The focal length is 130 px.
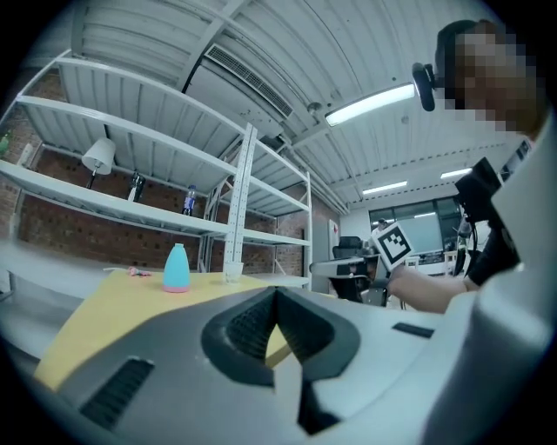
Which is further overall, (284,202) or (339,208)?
(339,208)

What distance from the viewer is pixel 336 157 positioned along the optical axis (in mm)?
2540

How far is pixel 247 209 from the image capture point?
1626mm

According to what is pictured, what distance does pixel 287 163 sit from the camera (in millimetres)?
1388

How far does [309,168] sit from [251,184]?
1735mm

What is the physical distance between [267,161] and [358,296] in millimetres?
1411

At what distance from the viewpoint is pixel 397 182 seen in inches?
98.66

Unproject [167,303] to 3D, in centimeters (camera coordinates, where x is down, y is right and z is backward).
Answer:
(18.7, -25.0, -21.6)

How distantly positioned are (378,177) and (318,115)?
2.210 meters

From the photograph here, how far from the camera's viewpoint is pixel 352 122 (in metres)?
1.666

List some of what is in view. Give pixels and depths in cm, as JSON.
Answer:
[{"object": "container", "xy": [177, 268], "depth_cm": 31.0}]

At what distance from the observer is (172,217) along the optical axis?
545mm

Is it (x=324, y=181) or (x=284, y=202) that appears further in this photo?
(x=324, y=181)

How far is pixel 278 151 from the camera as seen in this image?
198.6 centimetres

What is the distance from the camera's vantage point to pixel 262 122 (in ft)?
5.011

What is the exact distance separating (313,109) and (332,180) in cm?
242.9

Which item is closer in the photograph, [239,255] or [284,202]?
[239,255]

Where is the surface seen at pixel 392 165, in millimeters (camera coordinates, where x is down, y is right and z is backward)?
(-1364, 2781, -2425)
